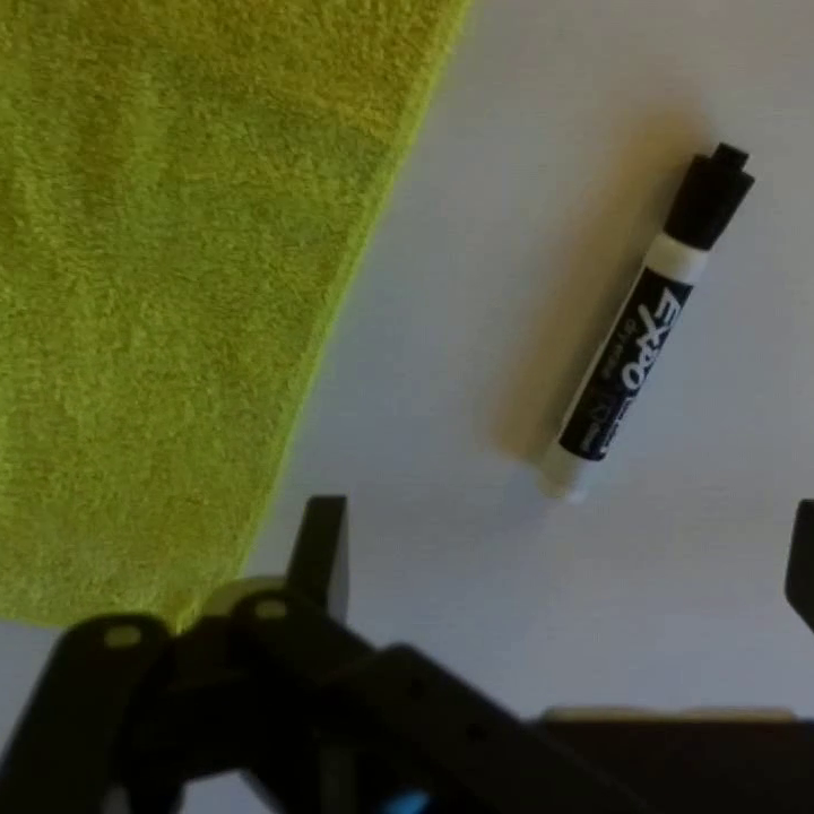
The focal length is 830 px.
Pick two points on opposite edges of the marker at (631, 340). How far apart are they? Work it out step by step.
Physical span ≈ 12.7 cm
Edge pixels: (549, 493), (735, 148)
Apparent span = √((735 - 549)² + (493 - 148)²) = 392 px
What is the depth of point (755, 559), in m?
0.322
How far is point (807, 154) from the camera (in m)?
0.244
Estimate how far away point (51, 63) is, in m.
0.220
